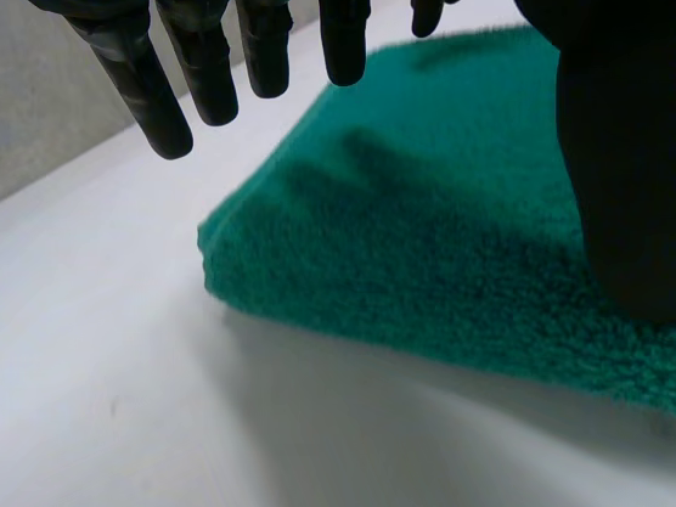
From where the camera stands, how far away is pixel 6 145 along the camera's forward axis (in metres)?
0.581

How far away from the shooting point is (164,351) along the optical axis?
220 mm

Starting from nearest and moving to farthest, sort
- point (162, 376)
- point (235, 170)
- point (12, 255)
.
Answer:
point (162, 376) < point (235, 170) < point (12, 255)

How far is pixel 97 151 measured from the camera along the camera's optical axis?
23.67 inches

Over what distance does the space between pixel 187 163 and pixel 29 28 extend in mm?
327

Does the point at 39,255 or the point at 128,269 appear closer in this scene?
the point at 128,269

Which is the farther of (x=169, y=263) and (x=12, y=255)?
(x=12, y=255)

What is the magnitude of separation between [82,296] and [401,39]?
358mm

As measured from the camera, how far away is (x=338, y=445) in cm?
16.7

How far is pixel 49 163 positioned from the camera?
2.001 feet

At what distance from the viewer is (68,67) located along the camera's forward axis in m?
0.593

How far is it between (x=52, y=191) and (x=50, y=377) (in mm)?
354

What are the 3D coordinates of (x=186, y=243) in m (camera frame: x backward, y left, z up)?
(-0.290, 0.090, 0.006)

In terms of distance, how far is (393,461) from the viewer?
0.158 m

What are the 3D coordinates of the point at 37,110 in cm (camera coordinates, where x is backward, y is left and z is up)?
(-58.7, 36.0, 17.2)

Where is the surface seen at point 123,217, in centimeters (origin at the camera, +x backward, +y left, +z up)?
(-36.7, 16.2, 2.7)

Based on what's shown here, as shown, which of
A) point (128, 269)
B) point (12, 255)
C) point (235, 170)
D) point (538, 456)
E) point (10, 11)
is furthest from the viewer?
point (10, 11)

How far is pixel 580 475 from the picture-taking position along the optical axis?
141 mm

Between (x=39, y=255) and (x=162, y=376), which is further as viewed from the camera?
(x=39, y=255)

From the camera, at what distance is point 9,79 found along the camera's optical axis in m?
0.565

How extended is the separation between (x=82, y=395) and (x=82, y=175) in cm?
37.7

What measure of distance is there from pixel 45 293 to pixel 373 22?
1.502ft
